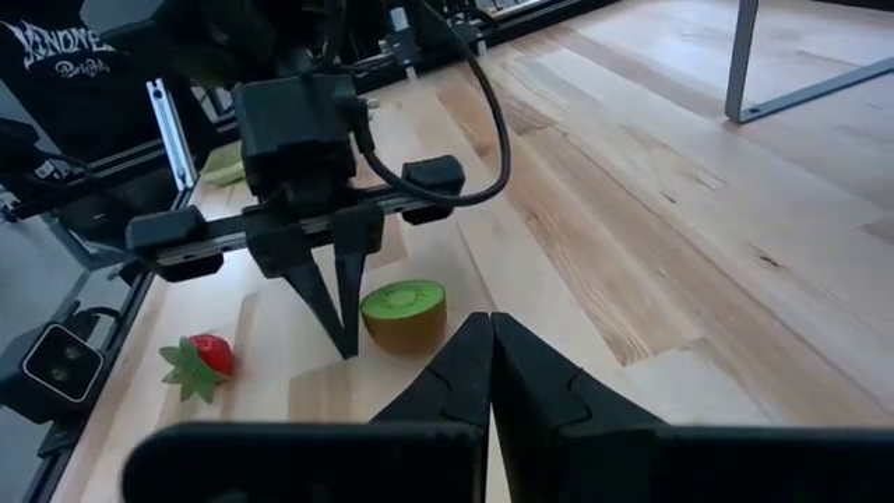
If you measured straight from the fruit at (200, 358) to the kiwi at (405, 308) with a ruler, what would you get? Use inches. 5.4 inches
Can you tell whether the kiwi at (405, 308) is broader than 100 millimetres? No
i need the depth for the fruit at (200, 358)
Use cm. Depth: 27.3 centimetres.
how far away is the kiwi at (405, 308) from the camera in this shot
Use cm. The kiwi at (405, 308) sits about 24.1 centimetres away.
